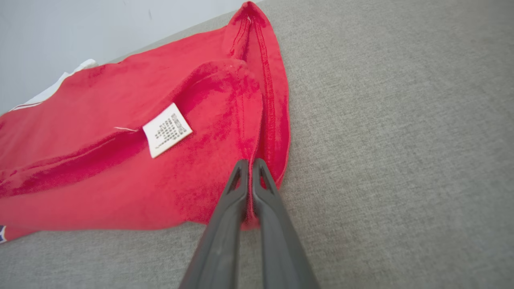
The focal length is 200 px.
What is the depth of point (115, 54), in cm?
44.2
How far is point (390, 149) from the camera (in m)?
0.107
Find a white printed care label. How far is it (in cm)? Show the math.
Location: (166, 129)
Edges: (148, 141), (183, 117)
Size in pixels = sqrt((183 - 148)**2 + (141 - 117)**2) = 42 px
Real size ~ 3.2 cm
Distance = focal length * real size / size in pixels = 200 * 3.2 / 42 = 15.2 cm
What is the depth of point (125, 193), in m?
0.127
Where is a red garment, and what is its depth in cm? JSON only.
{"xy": [84, 182], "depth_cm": 14.5}
